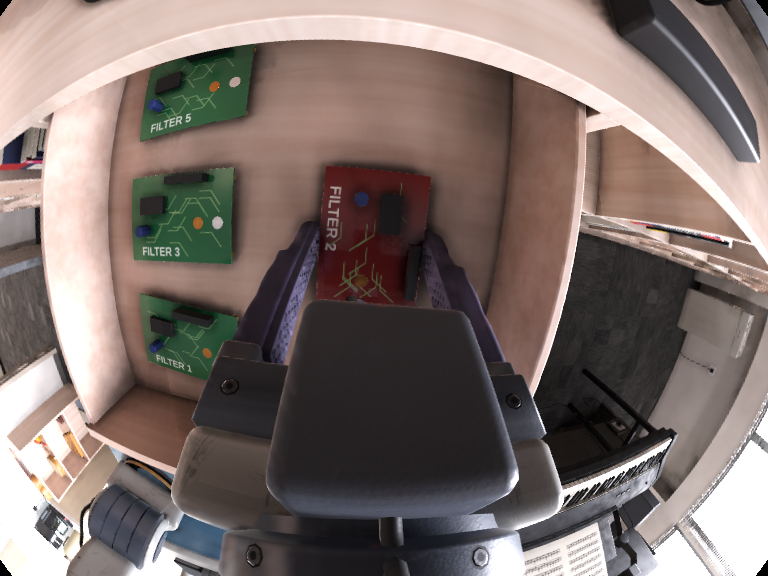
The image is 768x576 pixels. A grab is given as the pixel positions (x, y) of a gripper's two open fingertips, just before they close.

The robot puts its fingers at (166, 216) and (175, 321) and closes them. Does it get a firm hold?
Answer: No

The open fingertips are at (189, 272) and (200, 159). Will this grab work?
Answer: Yes

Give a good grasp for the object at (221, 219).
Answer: [[181, 276], [182, 156]]

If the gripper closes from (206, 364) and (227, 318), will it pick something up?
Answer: No

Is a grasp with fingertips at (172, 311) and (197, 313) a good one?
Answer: No

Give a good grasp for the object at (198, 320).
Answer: [[193, 296], [195, 334]]

